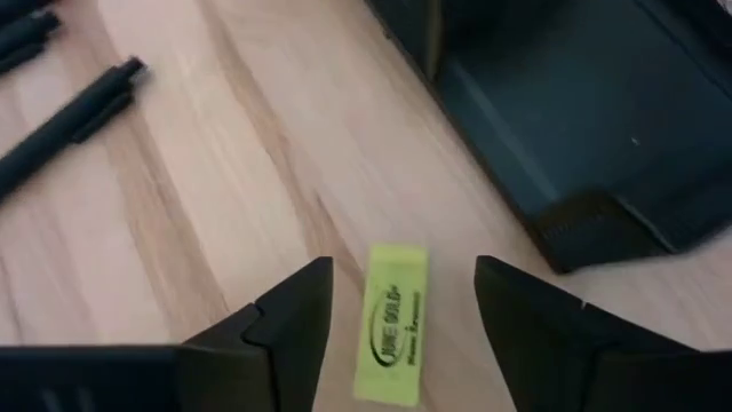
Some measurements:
What's the spacing between the jaw tips and the black organizer @ (572, 126)? Tell me briefly.
About 8.1 cm from the black organizer @ (572, 126).
